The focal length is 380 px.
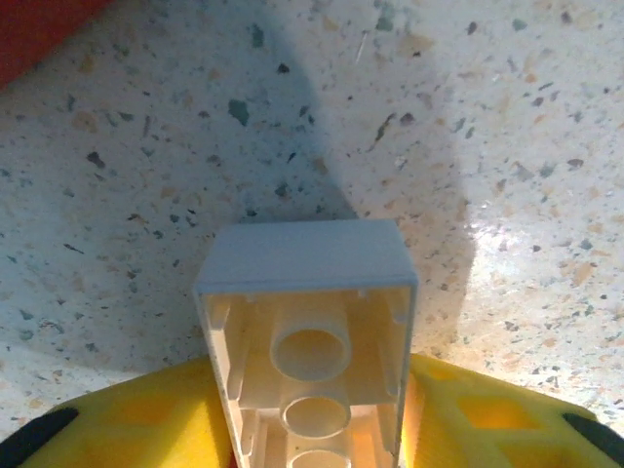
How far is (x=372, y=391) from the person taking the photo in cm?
7.0

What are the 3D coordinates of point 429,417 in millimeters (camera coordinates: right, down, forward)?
(20, 32, 65)

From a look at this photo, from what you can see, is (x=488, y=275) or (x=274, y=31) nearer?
(x=274, y=31)

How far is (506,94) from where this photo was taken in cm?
6.2

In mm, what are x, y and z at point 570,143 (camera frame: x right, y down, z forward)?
(46, -16, 66)

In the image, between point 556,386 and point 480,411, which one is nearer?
point 480,411

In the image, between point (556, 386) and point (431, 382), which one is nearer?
point (431, 382)

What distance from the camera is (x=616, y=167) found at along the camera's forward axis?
6.8cm

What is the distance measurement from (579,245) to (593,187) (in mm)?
13

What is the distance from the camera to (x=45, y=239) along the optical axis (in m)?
0.075

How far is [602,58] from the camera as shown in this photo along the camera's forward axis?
2.35 inches

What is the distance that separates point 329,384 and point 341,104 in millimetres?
49

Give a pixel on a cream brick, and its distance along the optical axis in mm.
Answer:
(307,257), 60 mm

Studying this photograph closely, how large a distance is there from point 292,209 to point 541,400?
5.6 centimetres

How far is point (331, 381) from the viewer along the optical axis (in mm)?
68

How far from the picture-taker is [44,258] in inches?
3.05

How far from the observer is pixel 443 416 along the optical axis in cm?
6.1

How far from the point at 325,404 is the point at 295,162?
47 millimetres
